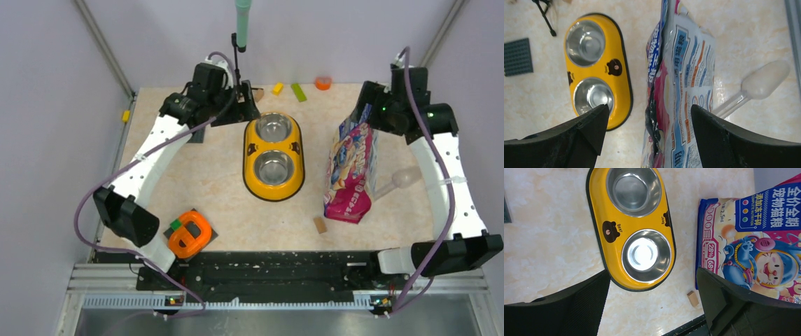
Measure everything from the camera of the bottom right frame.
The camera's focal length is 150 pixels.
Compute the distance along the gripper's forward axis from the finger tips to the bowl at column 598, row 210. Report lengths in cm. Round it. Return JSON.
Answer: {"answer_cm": 22}
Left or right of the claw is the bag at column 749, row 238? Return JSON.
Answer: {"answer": "right"}
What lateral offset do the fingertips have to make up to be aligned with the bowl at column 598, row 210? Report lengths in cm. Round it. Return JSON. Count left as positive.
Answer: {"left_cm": 13}
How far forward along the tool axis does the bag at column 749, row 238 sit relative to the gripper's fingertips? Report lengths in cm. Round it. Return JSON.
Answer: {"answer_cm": 16}
